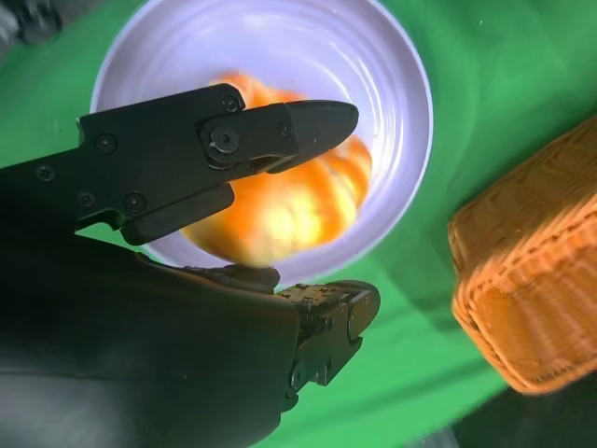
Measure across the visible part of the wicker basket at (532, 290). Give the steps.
Physical size ≈ 18.6 cm
Edges: (522, 162), (522, 393)
Apparent size = 393 - 162 = 231 px
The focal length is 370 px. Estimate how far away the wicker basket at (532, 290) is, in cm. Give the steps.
Depth = focal length · physical size / apparent size = 370 · 18.6 / 231 = 29.8 cm
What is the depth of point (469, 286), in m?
0.217
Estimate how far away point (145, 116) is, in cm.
7.1
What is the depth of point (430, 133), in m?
0.219
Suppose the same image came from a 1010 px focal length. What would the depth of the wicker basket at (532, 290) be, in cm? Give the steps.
Depth = focal length · physical size / apparent size = 1010 · 18.6 / 231 = 81.3 cm
